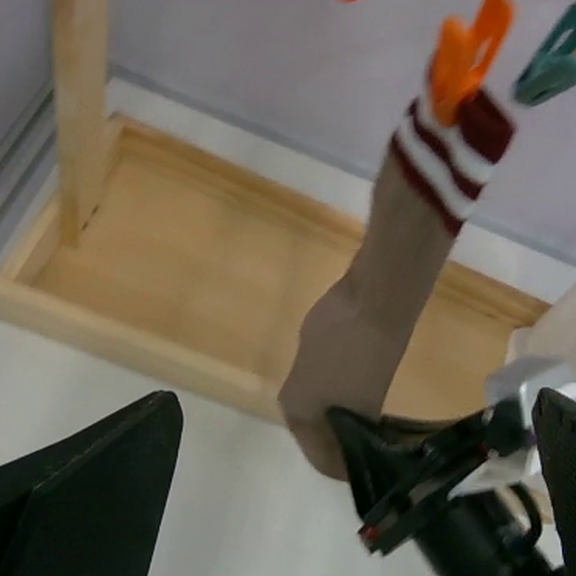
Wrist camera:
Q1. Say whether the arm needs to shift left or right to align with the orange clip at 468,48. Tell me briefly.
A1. Right, I think.

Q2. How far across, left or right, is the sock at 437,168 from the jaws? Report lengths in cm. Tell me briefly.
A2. 3.9 centimetres to the right, more or less.

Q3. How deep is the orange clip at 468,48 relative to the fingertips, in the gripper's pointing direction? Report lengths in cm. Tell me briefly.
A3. 16.2 centimetres along the approach axis.

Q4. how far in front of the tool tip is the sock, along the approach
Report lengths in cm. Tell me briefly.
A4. 15.6 centimetres from the fingertips.

